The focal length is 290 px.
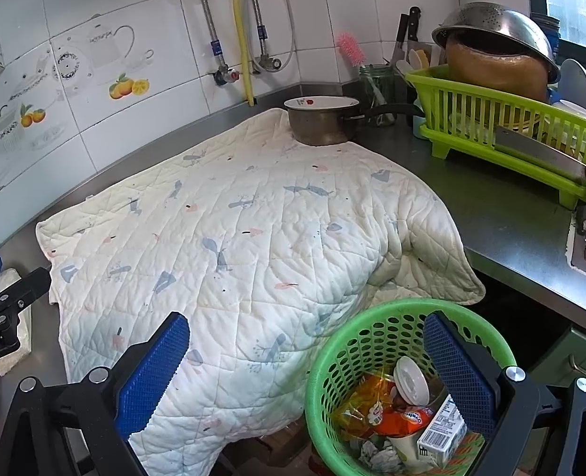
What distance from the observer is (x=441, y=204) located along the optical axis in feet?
1.36

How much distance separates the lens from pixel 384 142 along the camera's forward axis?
64.9cm

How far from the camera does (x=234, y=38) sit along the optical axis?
62.0 cm

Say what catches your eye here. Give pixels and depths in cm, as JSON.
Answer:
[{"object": "white lid", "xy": [411, 379], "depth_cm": 39.8}, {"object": "orange wrapper", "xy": [363, 410], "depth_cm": 32.8}, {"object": "small carton", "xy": [442, 431], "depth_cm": 26.4}, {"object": "steel pot", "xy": [322, 122], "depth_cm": 61.8}, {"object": "green perforated basket", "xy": [352, 351], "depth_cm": 38.4}, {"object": "green dish rack", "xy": [470, 141], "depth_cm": 46.0}]

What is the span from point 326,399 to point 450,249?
0.27 metres

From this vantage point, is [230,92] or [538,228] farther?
[230,92]

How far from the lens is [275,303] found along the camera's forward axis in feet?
1.11

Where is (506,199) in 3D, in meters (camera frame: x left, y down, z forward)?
(-0.376, -0.067, 0.408)

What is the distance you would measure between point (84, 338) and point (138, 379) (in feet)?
1.27

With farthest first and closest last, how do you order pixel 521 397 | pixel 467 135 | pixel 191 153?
pixel 191 153 > pixel 467 135 > pixel 521 397

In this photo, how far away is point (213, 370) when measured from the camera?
28.7 centimetres

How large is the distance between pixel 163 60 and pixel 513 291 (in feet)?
2.72

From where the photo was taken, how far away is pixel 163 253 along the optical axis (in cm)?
45.5

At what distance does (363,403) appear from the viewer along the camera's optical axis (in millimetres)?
339

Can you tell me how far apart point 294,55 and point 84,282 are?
2.674 ft

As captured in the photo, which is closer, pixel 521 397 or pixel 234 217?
pixel 521 397

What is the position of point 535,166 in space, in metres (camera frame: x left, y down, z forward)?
(-0.424, -0.124, 0.365)

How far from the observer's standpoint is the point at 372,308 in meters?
0.38
